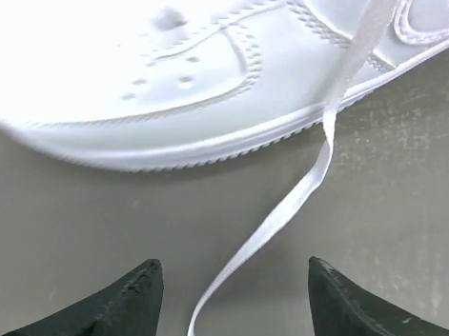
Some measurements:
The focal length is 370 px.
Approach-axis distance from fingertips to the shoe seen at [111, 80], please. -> 25 millimeters.
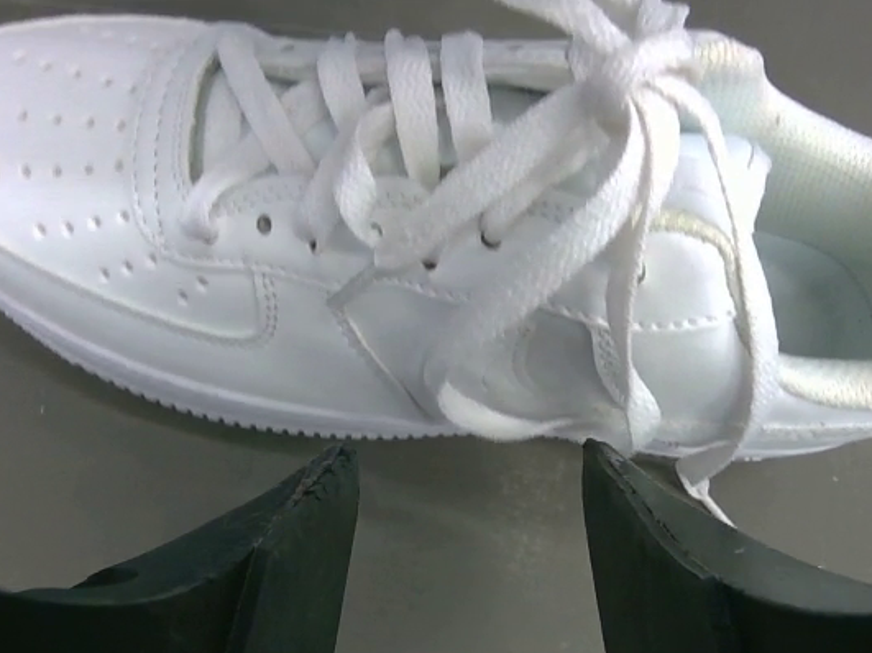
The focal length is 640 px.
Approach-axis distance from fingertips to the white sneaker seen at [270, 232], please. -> 32 millimeters.
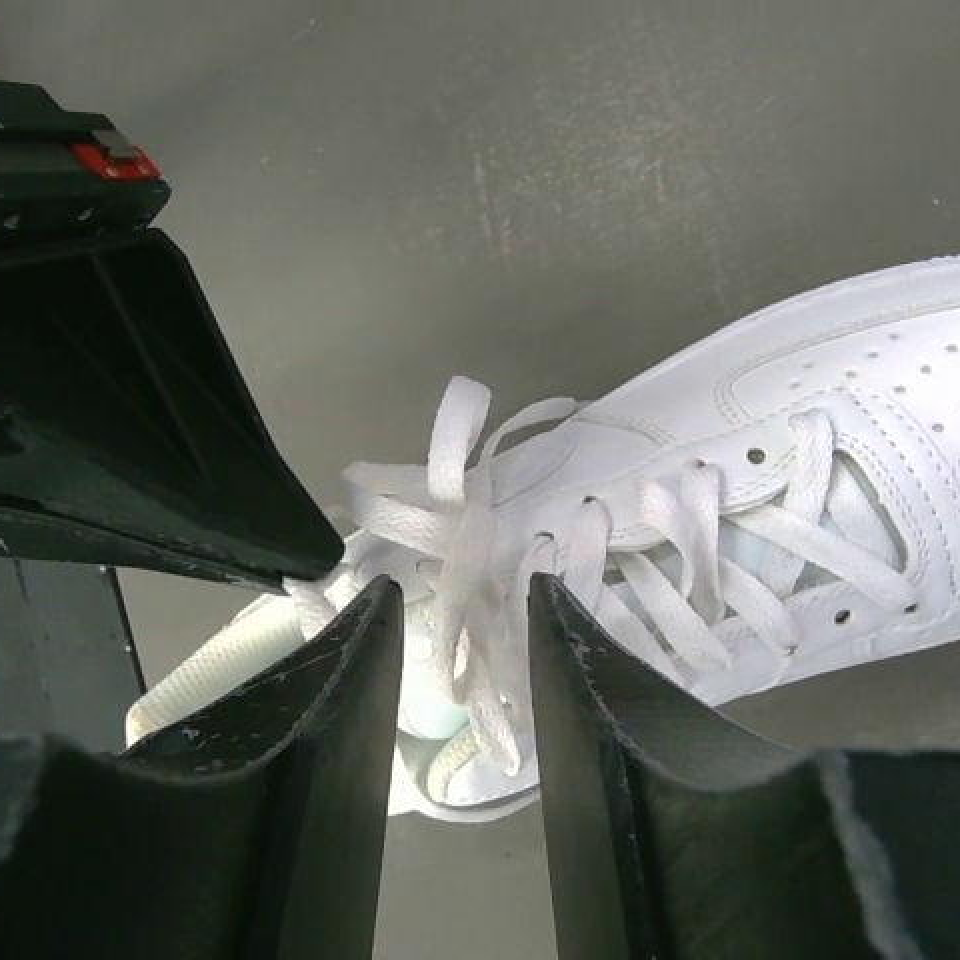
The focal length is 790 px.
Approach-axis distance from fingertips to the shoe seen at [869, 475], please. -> 29 millimeters.
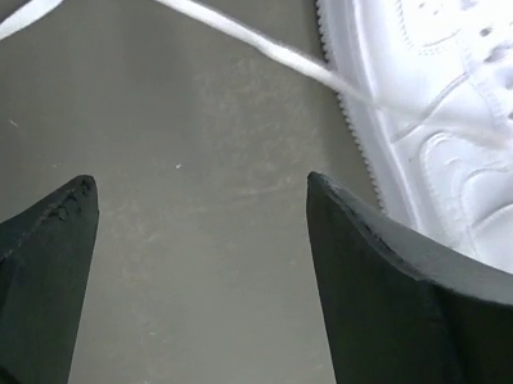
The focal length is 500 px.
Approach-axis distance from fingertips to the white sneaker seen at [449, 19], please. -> 99 millimeters.
